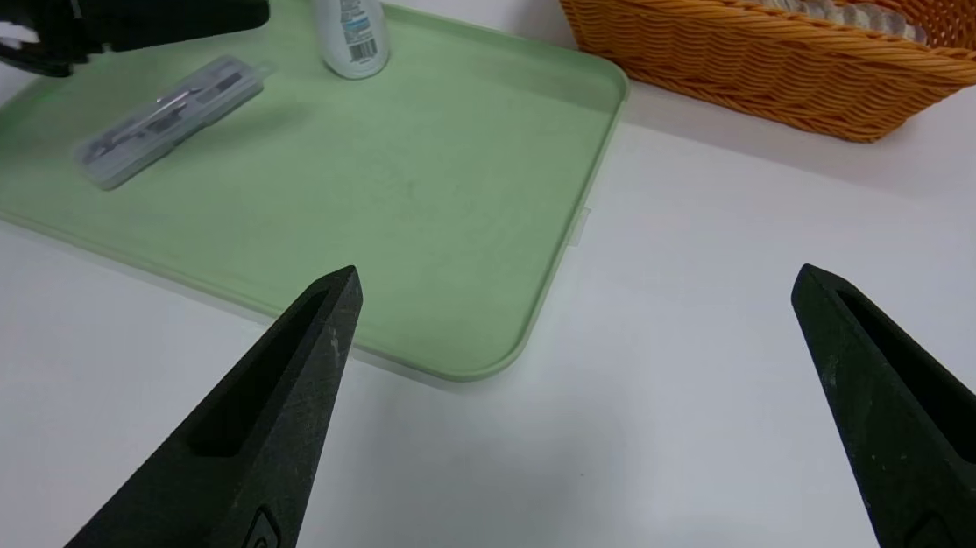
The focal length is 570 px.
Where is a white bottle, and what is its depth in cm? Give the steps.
Position in the image: (351, 49)
Endpoints: (319, 37), (385, 24)
Size in the image = √((385 - 319)² + (37 - 24)²) = 67 px
Actual size ≈ 4.4 cm
Distance from the camera = focal length · actual size / size in the image = 570 · 4.4 / 67 = 37.4 cm
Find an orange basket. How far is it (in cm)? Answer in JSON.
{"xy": [831, 78], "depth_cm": 34.1}
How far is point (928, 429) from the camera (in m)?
0.076
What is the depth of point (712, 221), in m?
0.348
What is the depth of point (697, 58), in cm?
37.1
